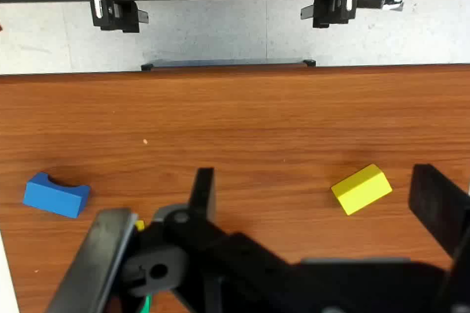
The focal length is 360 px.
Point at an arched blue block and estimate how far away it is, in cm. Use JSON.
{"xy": [56, 197], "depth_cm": 40.4}
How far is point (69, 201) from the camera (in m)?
0.406
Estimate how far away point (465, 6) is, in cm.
112.8
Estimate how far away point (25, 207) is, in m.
0.437
